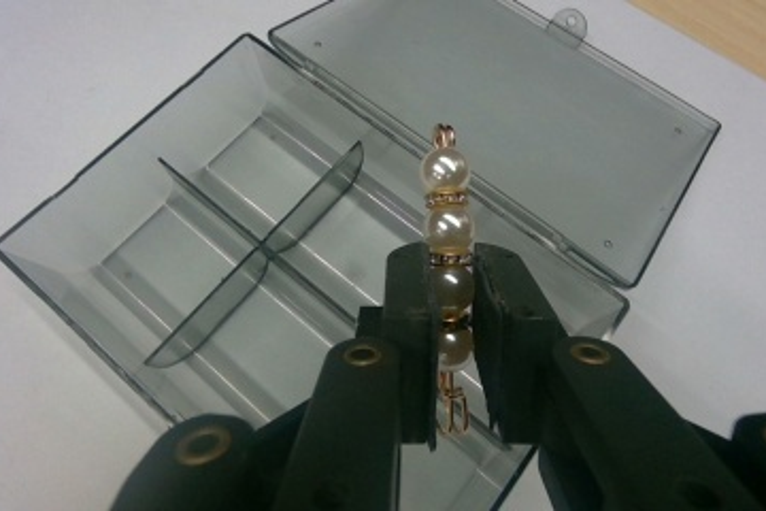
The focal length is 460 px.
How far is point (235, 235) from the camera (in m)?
0.205
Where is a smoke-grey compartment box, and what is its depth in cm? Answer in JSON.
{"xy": [203, 252], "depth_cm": 20.3}
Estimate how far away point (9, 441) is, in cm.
17.9
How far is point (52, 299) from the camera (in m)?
0.153
